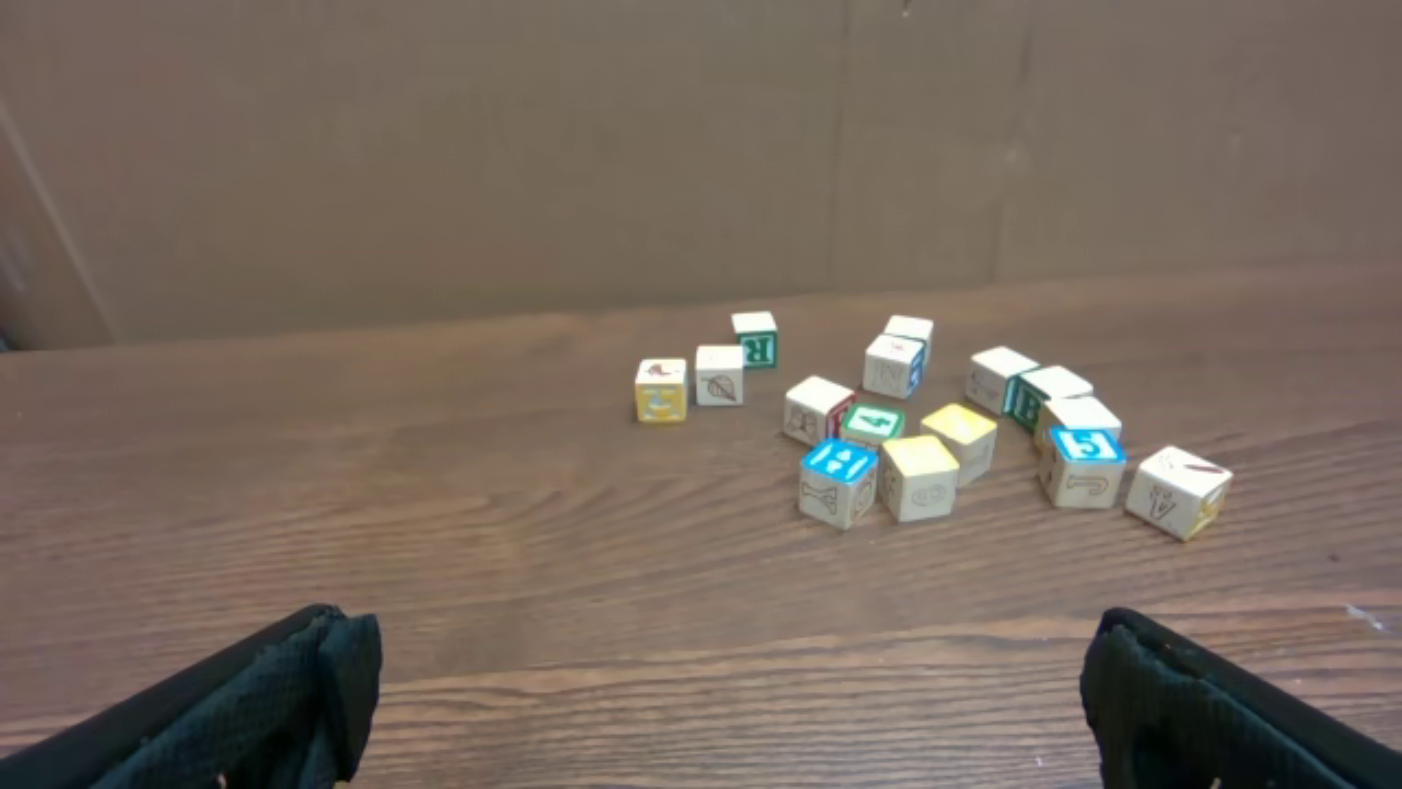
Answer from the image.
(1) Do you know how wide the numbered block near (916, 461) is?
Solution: 36 mm
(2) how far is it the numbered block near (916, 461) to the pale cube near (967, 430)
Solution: 44 mm
